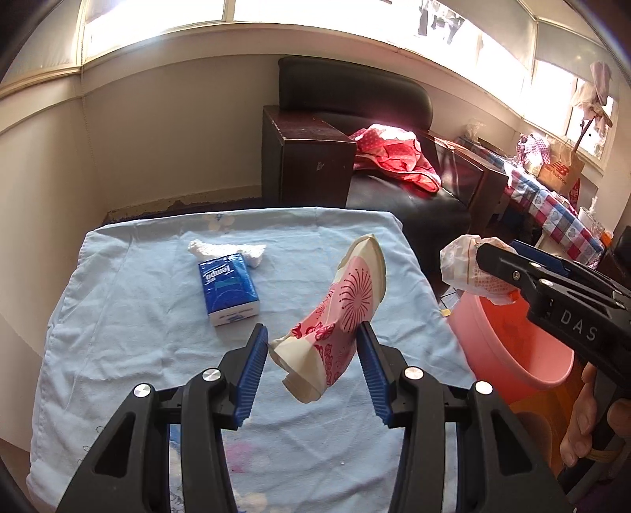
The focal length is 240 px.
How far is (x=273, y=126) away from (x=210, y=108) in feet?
1.737

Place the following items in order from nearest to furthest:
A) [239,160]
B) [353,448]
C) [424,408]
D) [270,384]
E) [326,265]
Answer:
1. [424,408]
2. [353,448]
3. [270,384]
4. [326,265]
5. [239,160]

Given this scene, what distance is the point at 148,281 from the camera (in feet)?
0.835

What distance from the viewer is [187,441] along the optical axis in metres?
0.043

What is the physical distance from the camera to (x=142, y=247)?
0.294 meters

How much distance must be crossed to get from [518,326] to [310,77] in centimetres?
108.8

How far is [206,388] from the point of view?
0.213 ft

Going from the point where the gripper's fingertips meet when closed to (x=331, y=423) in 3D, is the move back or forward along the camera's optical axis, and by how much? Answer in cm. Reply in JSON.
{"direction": "forward", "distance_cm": 4.3}

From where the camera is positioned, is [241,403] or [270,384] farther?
[270,384]

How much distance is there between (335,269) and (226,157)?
1091mm

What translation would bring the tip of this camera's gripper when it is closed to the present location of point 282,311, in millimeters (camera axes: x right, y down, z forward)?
(-32, 11, 122)

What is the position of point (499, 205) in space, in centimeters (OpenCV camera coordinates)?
(146.5, -49.3, 145.0)

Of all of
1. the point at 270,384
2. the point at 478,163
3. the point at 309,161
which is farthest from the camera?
the point at 478,163

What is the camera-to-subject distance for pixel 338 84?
0.825 m

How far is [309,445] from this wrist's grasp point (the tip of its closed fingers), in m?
0.110

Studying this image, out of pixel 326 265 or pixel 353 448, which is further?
pixel 326 265

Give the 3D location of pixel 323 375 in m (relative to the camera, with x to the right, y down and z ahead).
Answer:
(0.005, 0.047, 0.100)

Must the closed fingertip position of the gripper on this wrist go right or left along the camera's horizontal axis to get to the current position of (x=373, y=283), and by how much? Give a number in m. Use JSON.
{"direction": "right", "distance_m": 0.034}

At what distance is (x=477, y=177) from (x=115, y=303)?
105.6cm

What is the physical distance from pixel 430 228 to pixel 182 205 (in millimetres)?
1248

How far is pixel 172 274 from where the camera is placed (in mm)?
268

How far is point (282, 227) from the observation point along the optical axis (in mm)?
349

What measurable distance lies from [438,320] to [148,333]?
0.318 meters

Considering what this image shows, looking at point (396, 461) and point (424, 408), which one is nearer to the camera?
point (424, 408)

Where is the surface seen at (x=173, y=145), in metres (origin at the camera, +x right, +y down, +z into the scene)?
(-0.687, -0.603, 0.940)

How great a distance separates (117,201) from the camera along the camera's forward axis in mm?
1007

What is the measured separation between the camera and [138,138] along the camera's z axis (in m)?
0.830
